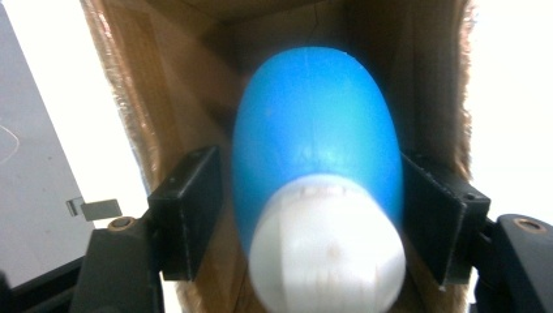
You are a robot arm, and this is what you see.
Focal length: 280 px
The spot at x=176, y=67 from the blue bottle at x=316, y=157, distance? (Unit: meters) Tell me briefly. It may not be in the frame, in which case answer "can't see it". Roughly 0.077 meters in a straight line.
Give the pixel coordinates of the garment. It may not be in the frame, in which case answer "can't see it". can't see it
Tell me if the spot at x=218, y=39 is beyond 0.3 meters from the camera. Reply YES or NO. NO.
